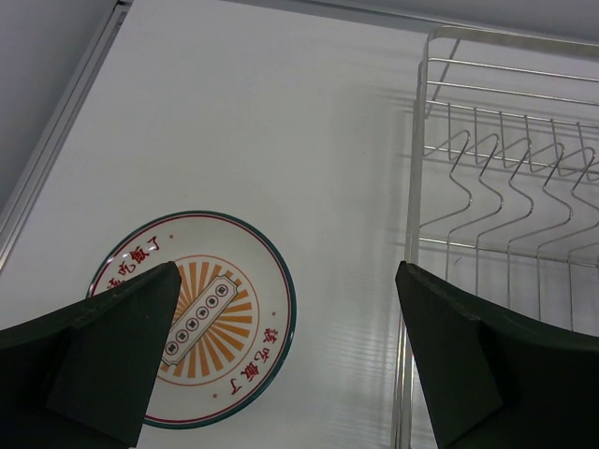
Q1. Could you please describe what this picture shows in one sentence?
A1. A robot gripper's two dark fingers reach over a pale surface holding a round white plate with an orange sunburst design, next to a white wire rack.

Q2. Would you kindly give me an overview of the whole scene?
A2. The view looks down on a plain, light grey surface with a decorated plate on the left and a white wire rack on the right. The plate has a dark green rim, red lettering and an orange rayed pattern in the middle. Two black gripper fingers come in from the lower left and lower right.

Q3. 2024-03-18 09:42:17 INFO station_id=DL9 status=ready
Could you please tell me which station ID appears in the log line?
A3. The station ID in the log line is DL9.

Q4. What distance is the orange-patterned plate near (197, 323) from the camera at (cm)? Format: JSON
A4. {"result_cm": 35.7}

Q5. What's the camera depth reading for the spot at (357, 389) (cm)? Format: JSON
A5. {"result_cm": 33.9}

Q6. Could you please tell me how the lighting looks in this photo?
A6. The lighting is soft and rather dim, giving the scene a grey tone.

